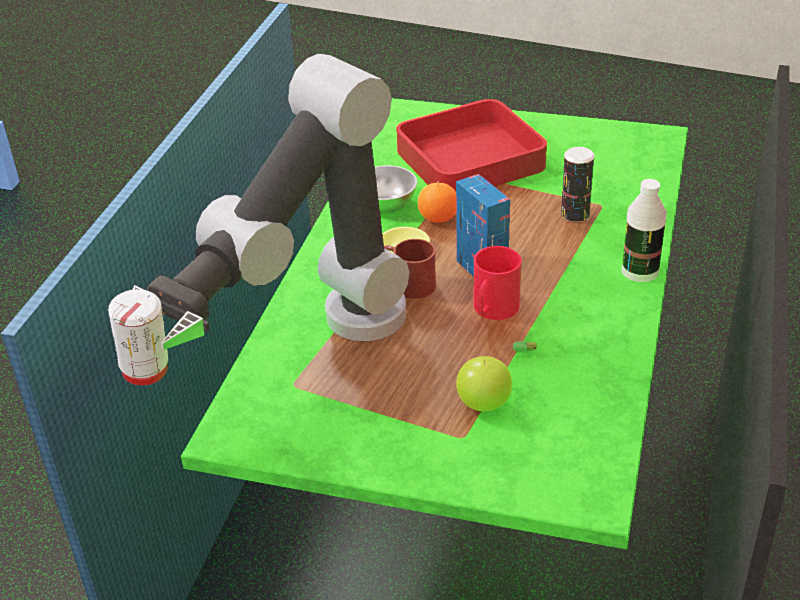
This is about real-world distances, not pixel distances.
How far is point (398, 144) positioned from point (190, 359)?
0.595 meters

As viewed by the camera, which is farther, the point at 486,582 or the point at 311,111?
the point at 486,582

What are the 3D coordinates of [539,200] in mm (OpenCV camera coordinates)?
(265, -189, 2157)

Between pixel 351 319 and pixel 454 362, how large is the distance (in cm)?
18.2

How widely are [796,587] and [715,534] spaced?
0.875 ft

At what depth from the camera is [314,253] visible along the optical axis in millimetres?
2048

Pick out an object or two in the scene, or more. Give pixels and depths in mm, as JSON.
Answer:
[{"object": "box", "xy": [479, 219], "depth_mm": 1882}, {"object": "jar", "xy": [139, 336], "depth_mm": 1508}]

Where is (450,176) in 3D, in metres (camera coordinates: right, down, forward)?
(0.095, -0.233, 2.143)

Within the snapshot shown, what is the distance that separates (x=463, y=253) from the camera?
6.488ft

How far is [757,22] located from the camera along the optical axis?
3916 mm

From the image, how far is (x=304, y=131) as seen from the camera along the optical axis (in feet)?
5.297

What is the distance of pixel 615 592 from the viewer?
2.307 meters

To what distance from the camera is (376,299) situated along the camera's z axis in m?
1.804

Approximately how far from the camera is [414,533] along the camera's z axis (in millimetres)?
2447

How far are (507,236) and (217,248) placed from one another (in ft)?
1.697

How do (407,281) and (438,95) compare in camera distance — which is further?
(438,95)

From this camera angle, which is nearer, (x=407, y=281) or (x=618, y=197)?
(x=407, y=281)

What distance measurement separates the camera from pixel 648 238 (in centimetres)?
189.1
